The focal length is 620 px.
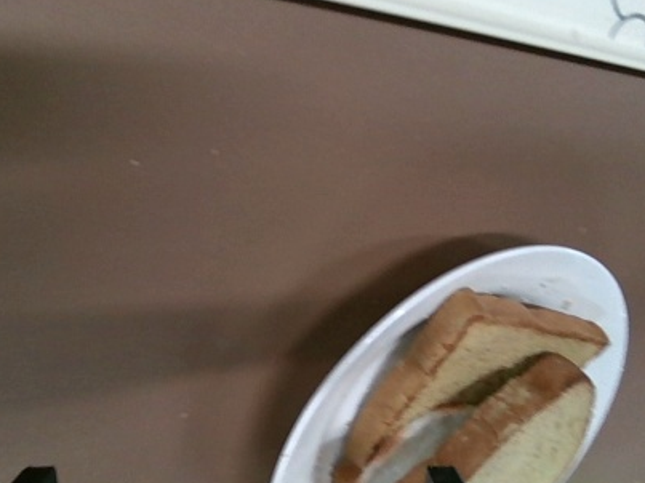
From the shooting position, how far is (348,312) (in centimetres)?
27.8

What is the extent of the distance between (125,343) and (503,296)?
174mm

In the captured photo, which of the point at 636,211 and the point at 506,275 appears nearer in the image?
the point at 506,275

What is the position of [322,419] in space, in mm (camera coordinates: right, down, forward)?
(0, 78, 272)

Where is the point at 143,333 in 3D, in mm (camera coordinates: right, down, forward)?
(-68, 35, 230)

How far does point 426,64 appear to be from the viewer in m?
0.245

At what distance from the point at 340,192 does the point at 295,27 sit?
0.221ft

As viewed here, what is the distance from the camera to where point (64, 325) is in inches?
8.36

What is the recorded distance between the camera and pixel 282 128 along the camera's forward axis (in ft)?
0.738

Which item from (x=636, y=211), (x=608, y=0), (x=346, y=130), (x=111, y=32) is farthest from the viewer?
(x=636, y=211)

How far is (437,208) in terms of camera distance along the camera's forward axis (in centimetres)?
28.0

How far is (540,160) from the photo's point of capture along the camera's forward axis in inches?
11.89

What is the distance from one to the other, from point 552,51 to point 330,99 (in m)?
0.113

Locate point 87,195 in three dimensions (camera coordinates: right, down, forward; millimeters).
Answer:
(-77, -15, 198)

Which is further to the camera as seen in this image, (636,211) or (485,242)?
(636,211)

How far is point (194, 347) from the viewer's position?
244 mm

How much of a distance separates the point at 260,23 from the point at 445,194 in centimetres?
11.8

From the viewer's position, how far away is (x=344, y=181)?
0.814 ft

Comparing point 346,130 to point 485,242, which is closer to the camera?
point 346,130

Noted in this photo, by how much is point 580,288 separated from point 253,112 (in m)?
0.189

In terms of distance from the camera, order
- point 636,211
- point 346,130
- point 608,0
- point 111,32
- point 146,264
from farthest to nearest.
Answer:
point 636,211
point 608,0
point 346,130
point 146,264
point 111,32

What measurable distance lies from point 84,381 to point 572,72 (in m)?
0.248

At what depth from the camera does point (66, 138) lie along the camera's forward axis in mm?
187
